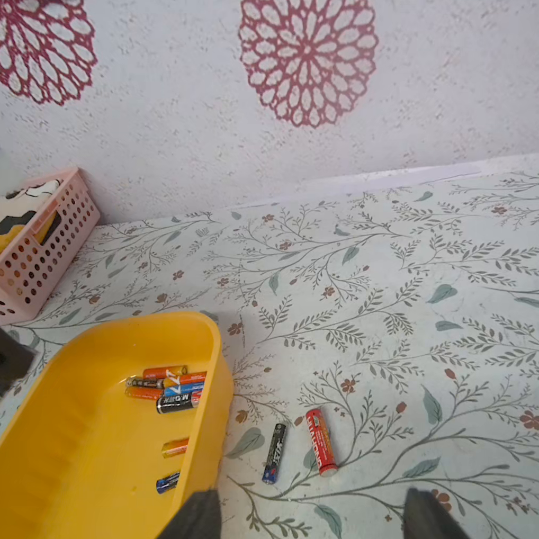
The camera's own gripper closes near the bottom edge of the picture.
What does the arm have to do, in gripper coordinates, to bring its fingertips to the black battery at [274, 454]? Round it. 3 cm left; 13 cm down; 14 cm forward
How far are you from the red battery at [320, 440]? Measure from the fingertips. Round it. approx. 18 cm
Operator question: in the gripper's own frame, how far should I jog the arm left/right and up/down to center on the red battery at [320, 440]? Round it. 1 cm right; 11 cm down
